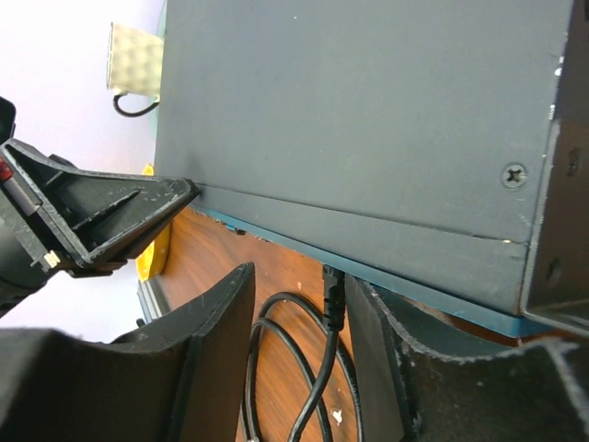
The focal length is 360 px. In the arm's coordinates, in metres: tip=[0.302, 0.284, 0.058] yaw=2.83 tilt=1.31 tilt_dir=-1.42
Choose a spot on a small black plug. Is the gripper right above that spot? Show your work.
Small black plug: at (332, 293)
Spot straight below the gripper: (322, 271)
Gap right in the image ≈ 0.006 m
Gap up in the image ≈ -0.010 m
Image right, in the arm's axes = (cos(yaw), sin(yaw)) = (cos(2.83), sin(2.83)) = (-0.952, 0.307)
Image up, in the arm's axes = (-sin(yaw), cos(yaw)) = (-0.307, -0.952)
Move = gap right × image right + gap up × image up = 0.006 × (-0.952, 0.307) + (-0.010) × (-0.307, -0.952) = (-0.003, 0.011) m
Target = tip + move = (0.302, 0.284) + (-0.003, 0.011) = (0.299, 0.295) m
Distance to move = √((-0.003)² + 0.011²) = 0.011 m
Lined up (within 0.02 m)? 0.011 < 0.02, so yes
